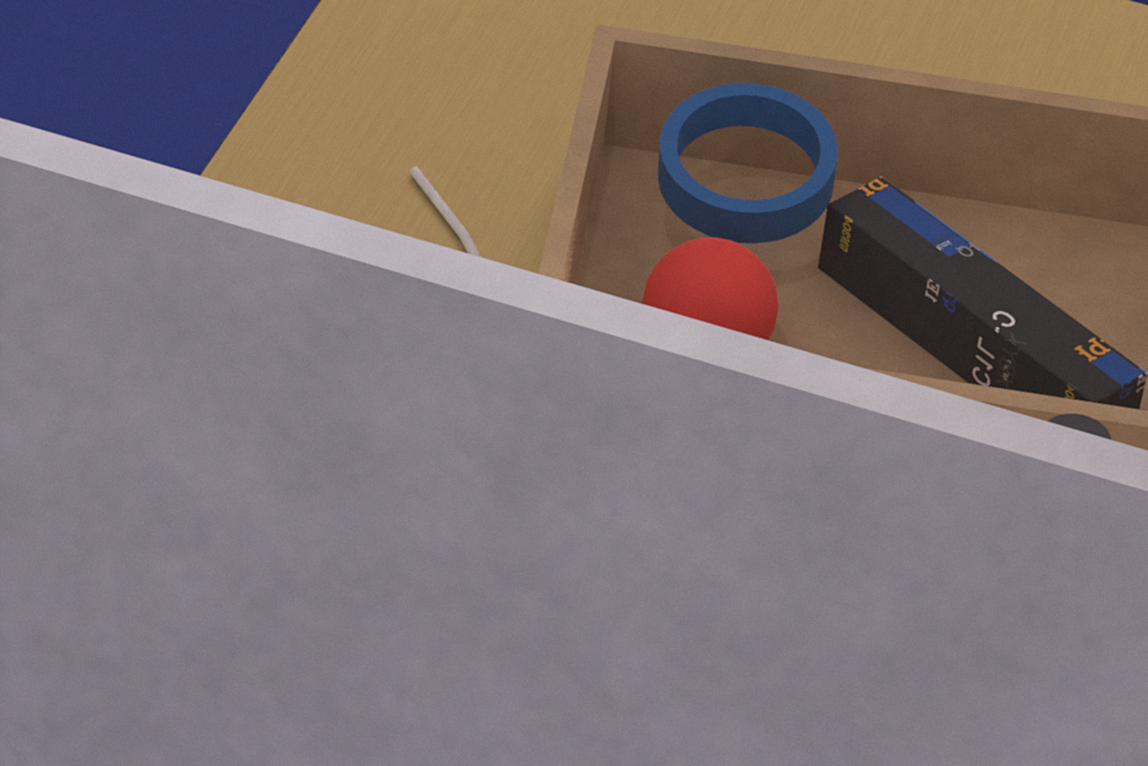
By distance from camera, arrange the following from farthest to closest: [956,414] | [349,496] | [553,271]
[553,271]
[349,496]
[956,414]

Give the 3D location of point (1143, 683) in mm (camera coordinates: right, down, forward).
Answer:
(201, 106, 1492)

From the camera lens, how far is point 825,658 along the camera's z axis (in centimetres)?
153.7

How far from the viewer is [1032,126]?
2282 mm

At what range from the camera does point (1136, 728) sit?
4.942 feet

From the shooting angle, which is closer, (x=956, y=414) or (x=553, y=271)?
(x=956, y=414)

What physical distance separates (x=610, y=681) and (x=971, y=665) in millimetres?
146

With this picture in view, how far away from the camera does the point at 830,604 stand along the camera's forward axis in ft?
4.984

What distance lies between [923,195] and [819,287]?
0.338 feet

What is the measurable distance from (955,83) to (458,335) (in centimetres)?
83.0

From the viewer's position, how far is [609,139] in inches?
91.67

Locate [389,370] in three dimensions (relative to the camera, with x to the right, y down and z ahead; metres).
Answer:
(-0.066, -0.004, 1.521)

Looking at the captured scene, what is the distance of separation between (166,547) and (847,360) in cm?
66.8

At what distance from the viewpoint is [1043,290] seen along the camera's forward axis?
7.440 ft

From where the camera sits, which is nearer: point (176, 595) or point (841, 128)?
point (176, 595)

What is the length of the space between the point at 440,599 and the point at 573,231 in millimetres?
610

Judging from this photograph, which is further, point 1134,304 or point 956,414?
point 1134,304

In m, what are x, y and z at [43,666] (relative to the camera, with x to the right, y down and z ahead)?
(-0.212, 0.113, 1.687)

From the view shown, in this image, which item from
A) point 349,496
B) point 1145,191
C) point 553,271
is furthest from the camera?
point 1145,191

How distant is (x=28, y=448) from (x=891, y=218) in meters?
0.733

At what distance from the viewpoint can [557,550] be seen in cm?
154.9

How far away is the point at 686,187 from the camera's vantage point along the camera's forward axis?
220.7cm

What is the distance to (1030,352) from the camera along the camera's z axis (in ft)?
7.079
